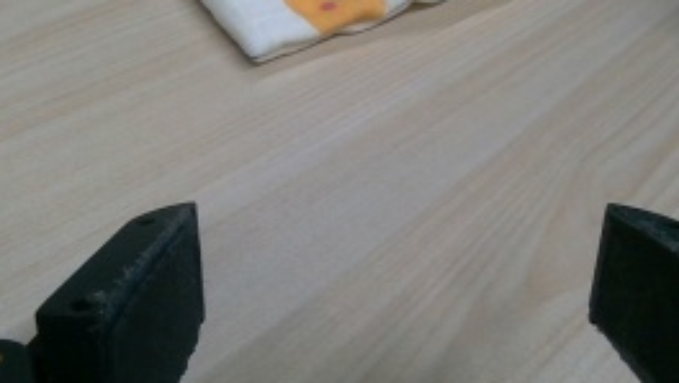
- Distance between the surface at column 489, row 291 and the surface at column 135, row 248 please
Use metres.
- 0.098 m
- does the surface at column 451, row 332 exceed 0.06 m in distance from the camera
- Yes
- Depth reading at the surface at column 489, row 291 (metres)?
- 0.146 m
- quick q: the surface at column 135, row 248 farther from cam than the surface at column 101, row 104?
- No
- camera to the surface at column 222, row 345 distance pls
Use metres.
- 0.125 m
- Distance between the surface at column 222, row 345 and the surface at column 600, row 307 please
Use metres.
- 0.079 m
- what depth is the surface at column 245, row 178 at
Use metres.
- 0.152 m
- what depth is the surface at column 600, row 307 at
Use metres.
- 0.092 m
